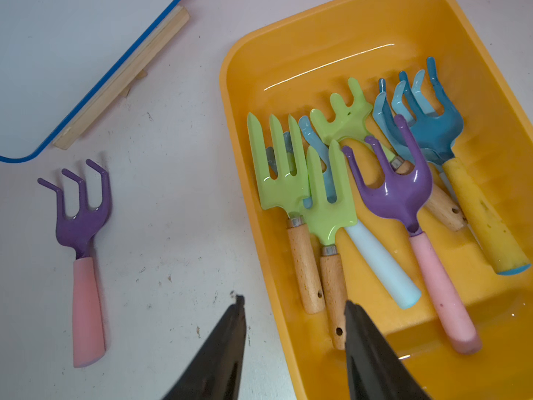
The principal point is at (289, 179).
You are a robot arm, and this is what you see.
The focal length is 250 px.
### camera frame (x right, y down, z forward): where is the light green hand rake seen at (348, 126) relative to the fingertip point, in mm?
(65, -107, 188)

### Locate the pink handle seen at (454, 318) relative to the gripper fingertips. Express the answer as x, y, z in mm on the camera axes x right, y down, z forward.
(143, 64, 122)

